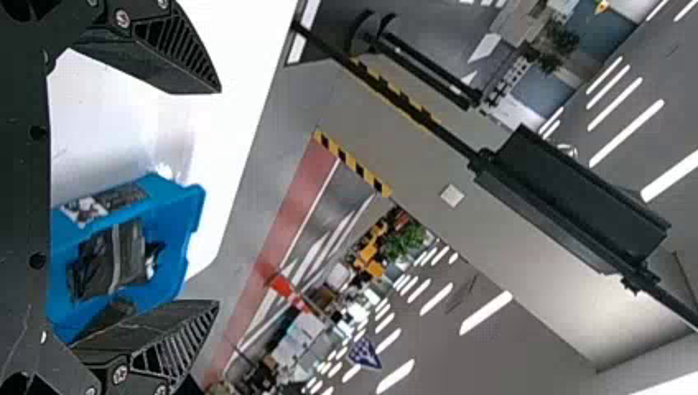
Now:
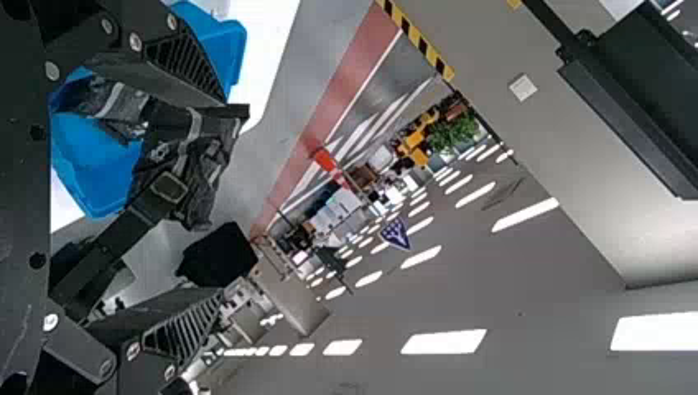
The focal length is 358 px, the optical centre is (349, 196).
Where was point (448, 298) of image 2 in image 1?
out of view
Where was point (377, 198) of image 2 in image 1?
[341, 318]
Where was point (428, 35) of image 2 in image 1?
[363, 160]
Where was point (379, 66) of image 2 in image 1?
[324, 190]
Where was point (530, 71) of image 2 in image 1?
[454, 182]
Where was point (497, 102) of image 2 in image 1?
[434, 211]
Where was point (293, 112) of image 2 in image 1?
[246, 242]
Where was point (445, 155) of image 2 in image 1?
[400, 263]
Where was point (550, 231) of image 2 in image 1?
[514, 324]
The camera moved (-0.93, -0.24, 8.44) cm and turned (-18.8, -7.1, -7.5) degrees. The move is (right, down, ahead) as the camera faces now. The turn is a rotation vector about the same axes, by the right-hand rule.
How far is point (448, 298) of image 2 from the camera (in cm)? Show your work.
Same point in image 1: out of view, so can't triangulate
Depth ≈ 433.9 cm
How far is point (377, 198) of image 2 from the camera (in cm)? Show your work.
Same point in image 1: (341, 318)
Lens distortion: small
Corrected for the turn = (341, 318) rotated by (18.8, 7.1, 7.5) degrees = (377, 197)
Shift in y = 197 - 198 = -1 px, too small to triangulate
Depth ≈ 1028.6 cm
